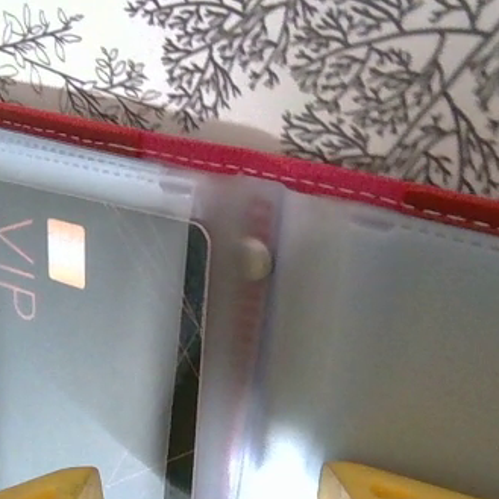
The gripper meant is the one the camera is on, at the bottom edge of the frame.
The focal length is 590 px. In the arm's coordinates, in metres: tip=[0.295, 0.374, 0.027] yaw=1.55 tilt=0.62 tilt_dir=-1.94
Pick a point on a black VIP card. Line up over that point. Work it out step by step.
Black VIP card: at (88, 288)
Going straight down, the gripper lands at: (243, 463)
Error right in the image ≈ -0.032 m
Error up in the image ≈ 0.027 m
Image right, in the arm's axes = (cos(yaw), sin(yaw)) = (cos(1.55), sin(1.55)) = (0.021, 1.000)
Image up, in the arm's axes = (-sin(yaw), cos(yaw)) = (-1.000, 0.021)
Move = error right * image right + error up * image up = -0.032 * (0.021, 1.000) + 0.027 * (-1.000, 0.021) = (-0.028, -0.031) m
Goal = tip + move = (0.295, 0.374) + (-0.028, -0.031) = (0.267, 0.343) m
Distance to move = sqrt((-0.028)^2 + (-0.031)^2) = 0.042 m
Lined up to begin with (within 0.02 m)? 0.042 >= 0.02, so no
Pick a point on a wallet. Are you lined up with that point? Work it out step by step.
Wallet: at (190, 319)
Going straight down, the gripper lands at: (243, 463)
Error right in the image ≈ -0.010 m
Error up in the image ≈ 0.025 m
Image right, in the arm's axes = (cos(yaw), sin(yaw)) = (cos(1.55), sin(1.55)) = (0.021, 1.000)
Image up, in the arm's axes = (-sin(yaw), cos(yaw)) = (-1.000, 0.021)
Move = error right * image right + error up * image up = -0.010 * (0.021, 1.000) + 0.025 * (-1.000, 0.021) = (-0.025, -0.009) m
Goal = tip + move = (0.295, 0.374) + (-0.025, -0.009) = (0.270, 0.365) m
Distance to move = sqrt((-0.025)^2 + (-0.009)^2) = 0.027 m
Lined up (within 0.02 m)? 0.027 >= 0.02, so no
